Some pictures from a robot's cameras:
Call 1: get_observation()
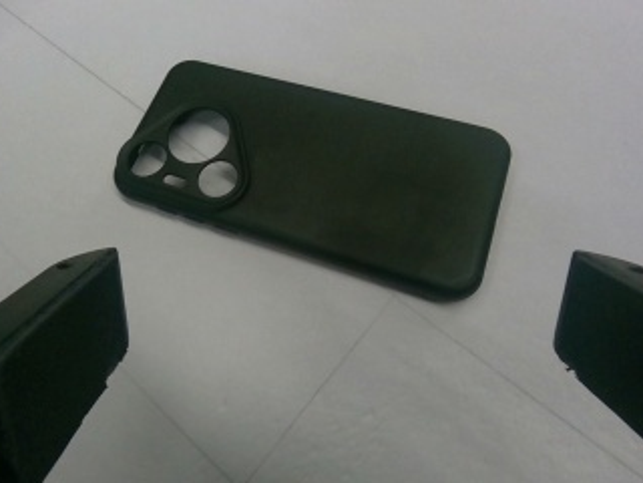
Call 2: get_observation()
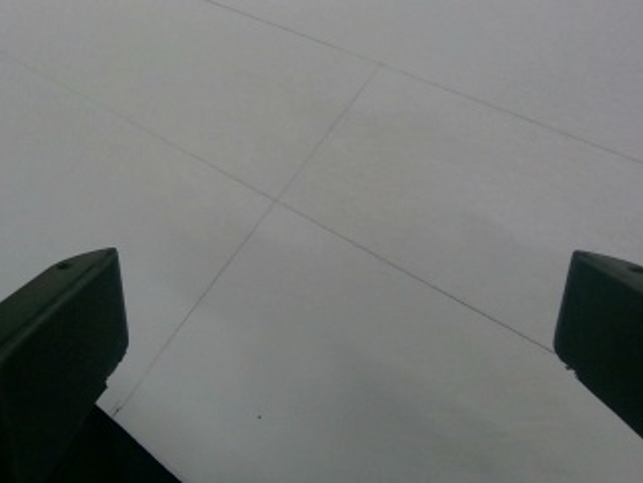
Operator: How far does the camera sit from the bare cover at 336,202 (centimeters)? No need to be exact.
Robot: 19
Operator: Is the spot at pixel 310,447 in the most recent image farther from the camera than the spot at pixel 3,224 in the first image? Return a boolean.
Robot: false
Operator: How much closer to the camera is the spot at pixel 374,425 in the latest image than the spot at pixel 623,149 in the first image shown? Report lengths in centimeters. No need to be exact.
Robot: 4
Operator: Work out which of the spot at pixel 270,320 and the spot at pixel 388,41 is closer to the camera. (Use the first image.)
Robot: spot at pixel 270,320
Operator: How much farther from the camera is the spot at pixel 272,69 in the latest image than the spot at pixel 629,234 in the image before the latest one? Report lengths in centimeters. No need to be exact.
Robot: 5
